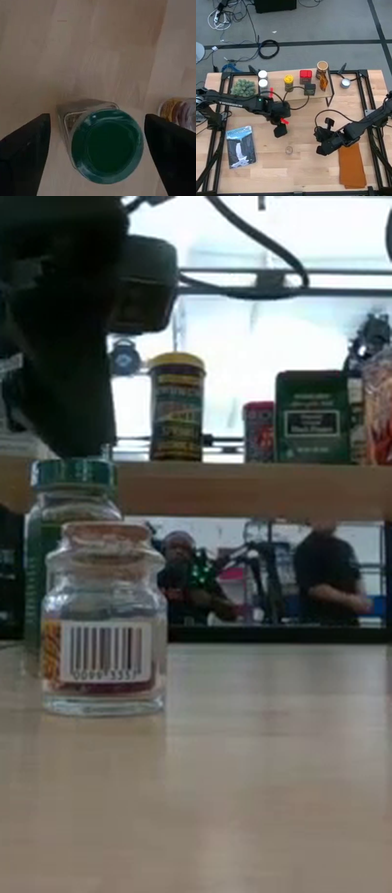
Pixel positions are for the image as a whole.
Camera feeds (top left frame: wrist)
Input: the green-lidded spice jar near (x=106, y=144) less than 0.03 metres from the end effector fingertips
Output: yes
